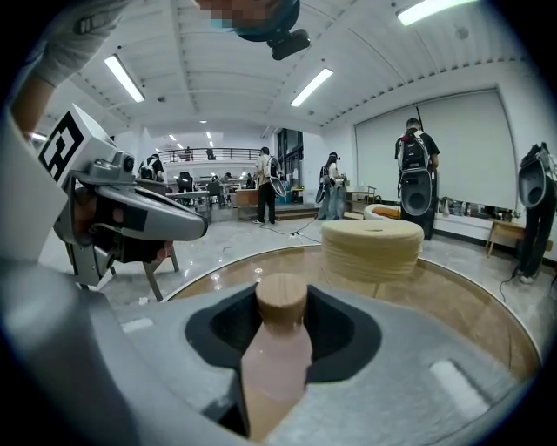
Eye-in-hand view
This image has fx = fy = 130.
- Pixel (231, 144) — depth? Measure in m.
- 6.351 m
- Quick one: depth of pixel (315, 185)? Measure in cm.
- 483.5 cm
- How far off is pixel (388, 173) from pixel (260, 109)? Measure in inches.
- 145.6 in
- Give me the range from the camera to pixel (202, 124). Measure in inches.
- 193.0 in
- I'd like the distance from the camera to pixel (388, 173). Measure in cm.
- 255.6 cm
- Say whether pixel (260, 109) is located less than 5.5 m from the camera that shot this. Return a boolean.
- true
